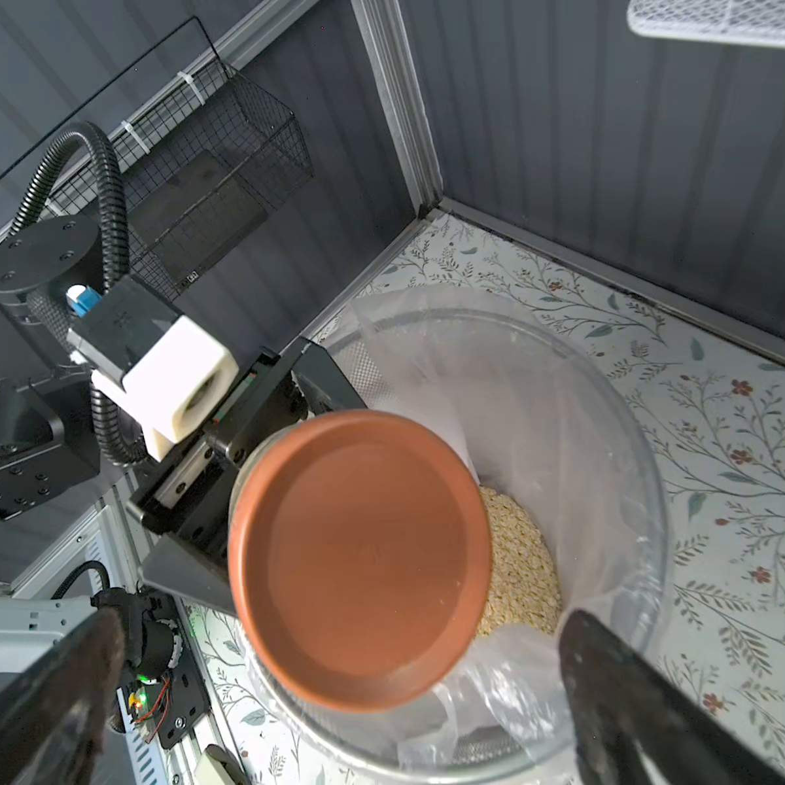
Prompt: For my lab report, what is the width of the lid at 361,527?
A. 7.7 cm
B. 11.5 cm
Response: A

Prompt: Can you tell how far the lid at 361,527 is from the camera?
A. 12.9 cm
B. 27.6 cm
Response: A

